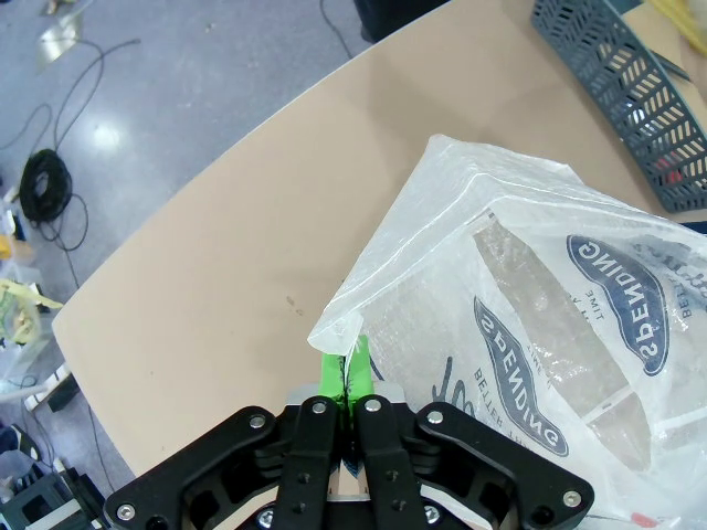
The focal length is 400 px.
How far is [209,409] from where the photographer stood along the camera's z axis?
0.401 metres

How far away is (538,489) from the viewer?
0.238ft

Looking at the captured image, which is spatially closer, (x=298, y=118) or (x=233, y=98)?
(x=298, y=118)

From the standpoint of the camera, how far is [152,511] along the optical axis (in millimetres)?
67

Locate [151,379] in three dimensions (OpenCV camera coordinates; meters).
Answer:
(-0.230, 0.126, 0.411)

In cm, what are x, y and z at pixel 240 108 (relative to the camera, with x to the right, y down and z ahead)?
(-40.7, -58.7, 134.3)

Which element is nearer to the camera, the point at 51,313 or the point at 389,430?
the point at 389,430

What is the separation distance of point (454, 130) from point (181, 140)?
4.274 feet

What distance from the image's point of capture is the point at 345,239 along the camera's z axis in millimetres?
380

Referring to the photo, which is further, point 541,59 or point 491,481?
point 541,59

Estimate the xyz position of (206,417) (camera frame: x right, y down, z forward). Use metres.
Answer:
(-0.161, 0.163, 0.402)

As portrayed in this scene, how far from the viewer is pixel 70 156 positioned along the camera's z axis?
1460 millimetres

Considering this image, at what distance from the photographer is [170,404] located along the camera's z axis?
1.339 feet

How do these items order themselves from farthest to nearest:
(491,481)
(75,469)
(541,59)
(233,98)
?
(75,469) > (233,98) > (541,59) > (491,481)

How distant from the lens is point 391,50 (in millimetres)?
370

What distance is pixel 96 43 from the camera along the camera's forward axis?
4.766 ft

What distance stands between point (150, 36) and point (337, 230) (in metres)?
1.675

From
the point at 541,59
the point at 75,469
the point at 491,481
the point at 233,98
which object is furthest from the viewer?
the point at 75,469

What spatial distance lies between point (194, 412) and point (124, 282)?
0.559ft

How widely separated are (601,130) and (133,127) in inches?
64.33

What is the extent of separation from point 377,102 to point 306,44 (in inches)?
45.81

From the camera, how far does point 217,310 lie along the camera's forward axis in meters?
0.398

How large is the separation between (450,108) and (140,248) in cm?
36.4
